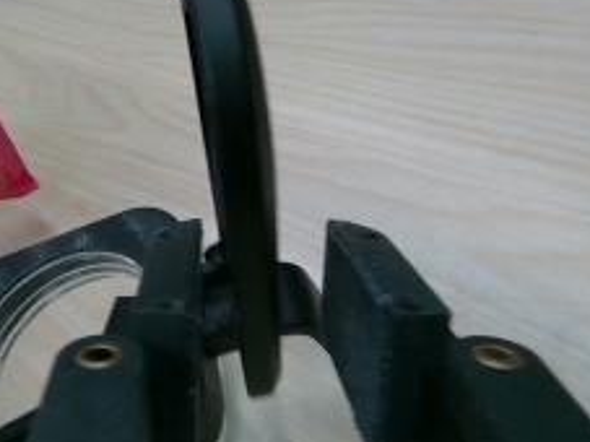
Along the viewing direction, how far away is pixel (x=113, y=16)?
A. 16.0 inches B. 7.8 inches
A. 16.0 inches
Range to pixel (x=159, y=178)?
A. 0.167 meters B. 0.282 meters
B. 0.282 meters
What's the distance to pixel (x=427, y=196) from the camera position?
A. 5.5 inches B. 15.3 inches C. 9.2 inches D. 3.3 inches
C. 9.2 inches
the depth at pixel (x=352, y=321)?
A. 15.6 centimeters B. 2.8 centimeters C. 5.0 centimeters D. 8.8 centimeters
D. 8.8 centimeters
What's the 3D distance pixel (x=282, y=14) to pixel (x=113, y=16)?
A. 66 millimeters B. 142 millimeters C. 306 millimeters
B. 142 millimeters
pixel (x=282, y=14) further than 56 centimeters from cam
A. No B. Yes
A. No
